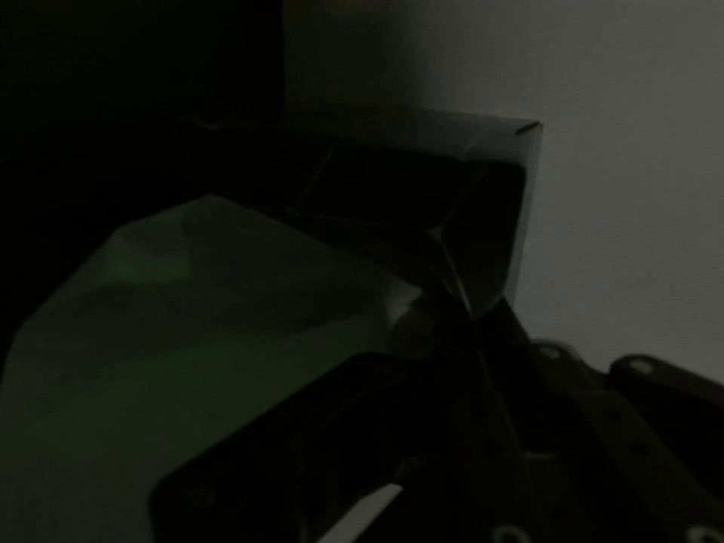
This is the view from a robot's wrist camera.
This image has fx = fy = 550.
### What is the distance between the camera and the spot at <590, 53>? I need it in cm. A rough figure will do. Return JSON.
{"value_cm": 23}

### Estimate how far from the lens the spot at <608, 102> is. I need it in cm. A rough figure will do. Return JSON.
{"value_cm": 24}

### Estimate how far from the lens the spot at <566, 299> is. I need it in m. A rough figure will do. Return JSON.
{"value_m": 0.27}

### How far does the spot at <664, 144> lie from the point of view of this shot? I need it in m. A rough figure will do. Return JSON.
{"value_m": 0.23}

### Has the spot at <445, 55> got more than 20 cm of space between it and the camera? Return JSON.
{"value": true}

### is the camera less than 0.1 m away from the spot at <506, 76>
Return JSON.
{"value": false}

